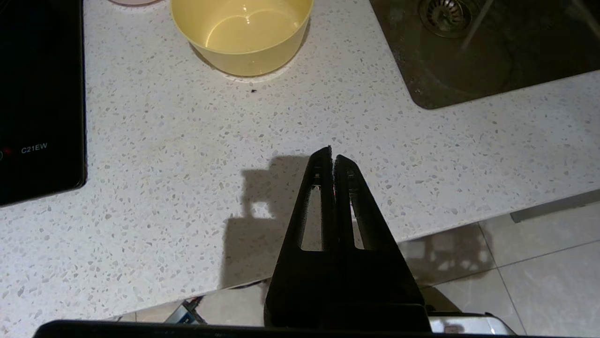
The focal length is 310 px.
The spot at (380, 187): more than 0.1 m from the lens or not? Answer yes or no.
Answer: yes
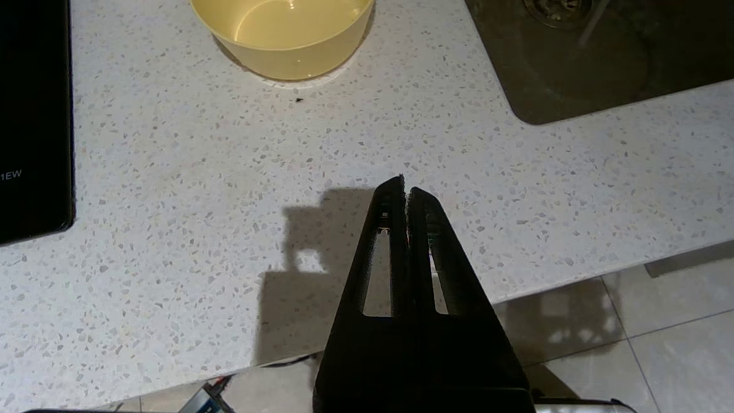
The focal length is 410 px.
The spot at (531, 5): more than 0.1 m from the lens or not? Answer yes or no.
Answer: yes
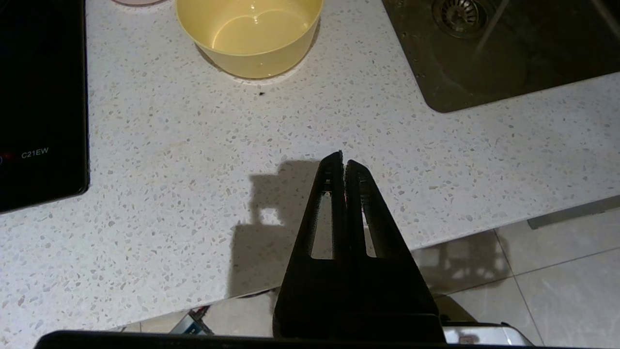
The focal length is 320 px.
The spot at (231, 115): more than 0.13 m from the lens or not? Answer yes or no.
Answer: yes
